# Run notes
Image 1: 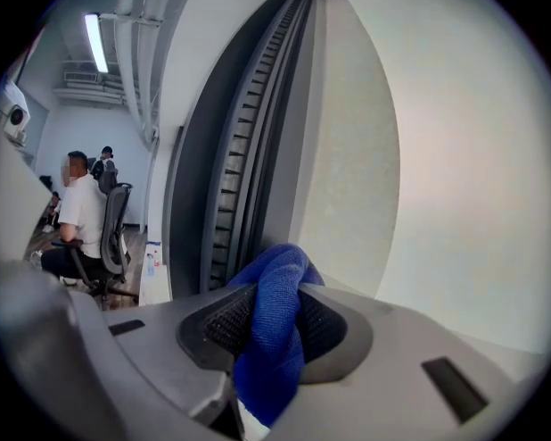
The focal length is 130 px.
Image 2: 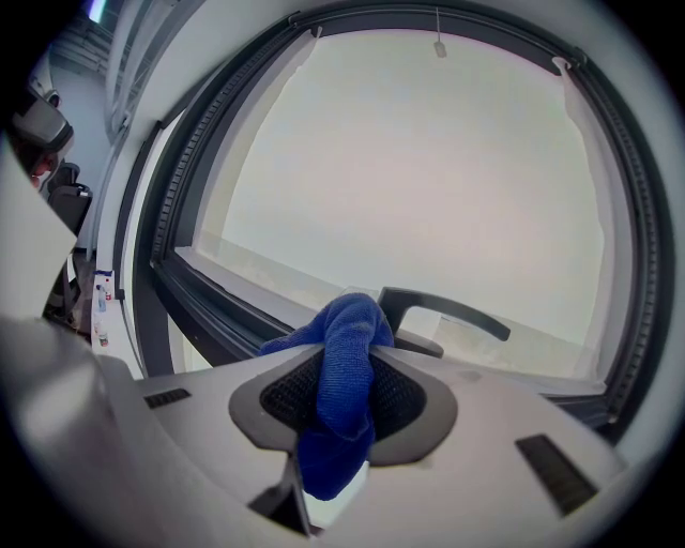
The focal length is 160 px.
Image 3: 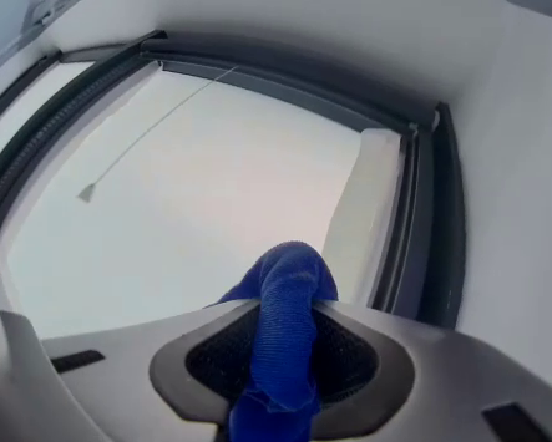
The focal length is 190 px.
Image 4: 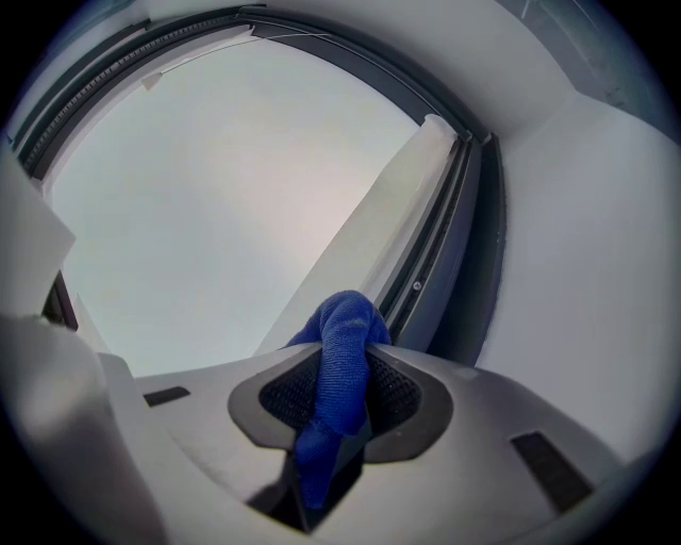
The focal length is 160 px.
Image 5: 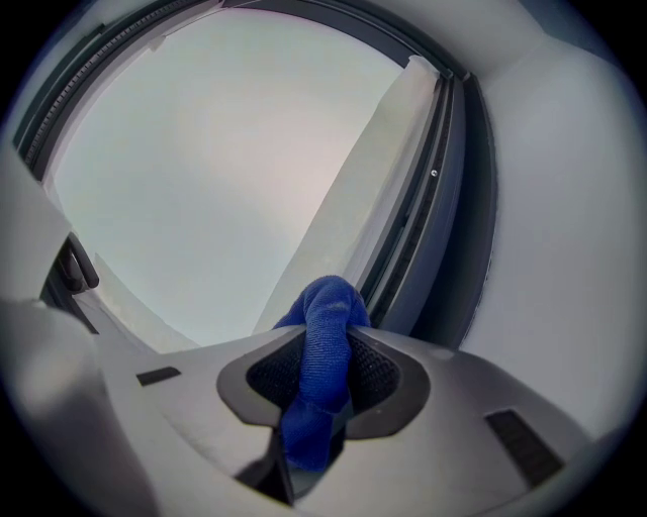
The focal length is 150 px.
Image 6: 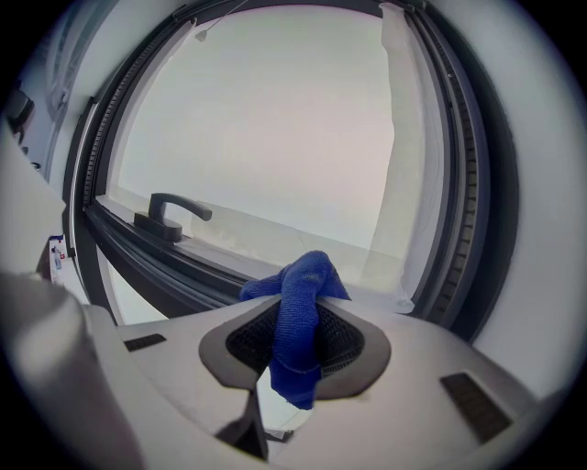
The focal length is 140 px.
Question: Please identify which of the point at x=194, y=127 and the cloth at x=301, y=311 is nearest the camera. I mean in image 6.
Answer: The cloth at x=301, y=311

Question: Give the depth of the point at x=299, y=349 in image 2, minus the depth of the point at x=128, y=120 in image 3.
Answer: -27 cm

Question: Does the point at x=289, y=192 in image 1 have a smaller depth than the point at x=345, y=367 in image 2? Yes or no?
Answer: No

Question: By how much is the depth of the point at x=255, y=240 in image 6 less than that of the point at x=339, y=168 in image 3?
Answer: 14 cm

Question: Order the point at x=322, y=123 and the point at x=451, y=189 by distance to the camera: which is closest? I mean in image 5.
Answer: The point at x=451, y=189

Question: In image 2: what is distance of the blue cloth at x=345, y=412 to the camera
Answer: Around 7 cm

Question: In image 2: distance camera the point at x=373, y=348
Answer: Around 9 cm

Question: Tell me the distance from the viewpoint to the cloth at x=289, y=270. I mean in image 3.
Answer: Around 10 cm

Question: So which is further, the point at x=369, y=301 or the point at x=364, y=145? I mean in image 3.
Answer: The point at x=364, y=145

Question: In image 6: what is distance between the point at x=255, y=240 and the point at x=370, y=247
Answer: Around 15 cm

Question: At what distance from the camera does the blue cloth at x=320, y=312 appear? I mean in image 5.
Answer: Around 10 cm

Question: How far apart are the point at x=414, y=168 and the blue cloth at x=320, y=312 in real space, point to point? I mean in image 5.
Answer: Around 18 cm

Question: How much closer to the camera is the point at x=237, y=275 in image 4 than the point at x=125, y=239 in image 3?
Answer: 11 cm

